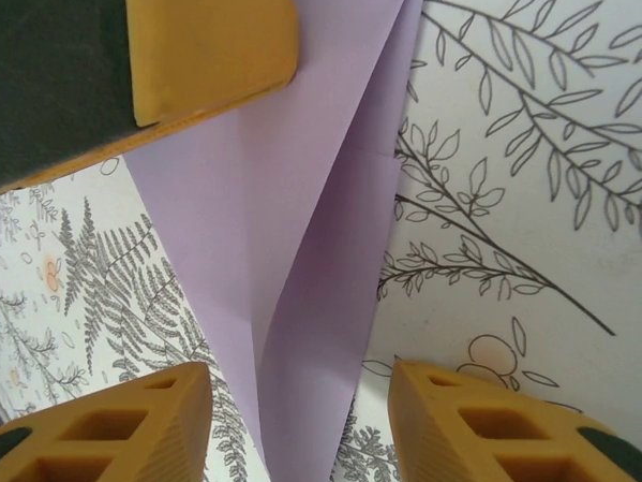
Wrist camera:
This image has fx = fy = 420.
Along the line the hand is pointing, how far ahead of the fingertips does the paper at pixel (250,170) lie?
around 3.3 centimeters

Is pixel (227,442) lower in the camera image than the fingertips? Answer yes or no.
yes

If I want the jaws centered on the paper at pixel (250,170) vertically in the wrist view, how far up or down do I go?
up 3.8 centimeters

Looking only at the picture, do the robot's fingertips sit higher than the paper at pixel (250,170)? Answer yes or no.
no

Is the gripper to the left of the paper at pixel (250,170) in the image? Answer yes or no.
no

